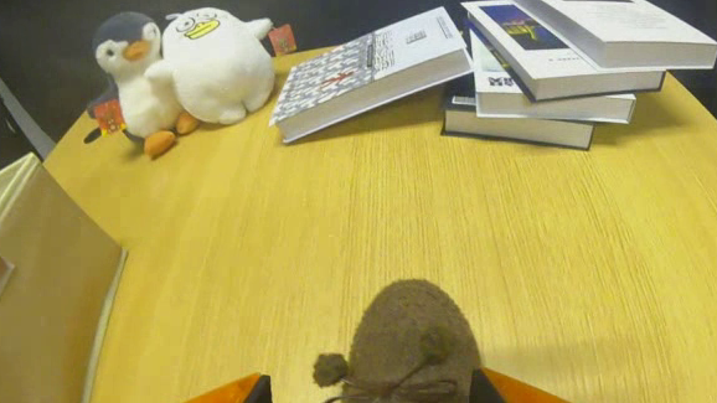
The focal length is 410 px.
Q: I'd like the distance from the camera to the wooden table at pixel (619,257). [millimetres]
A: About 296 millimeters
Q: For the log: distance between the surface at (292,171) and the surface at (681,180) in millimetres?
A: About 433 millimeters
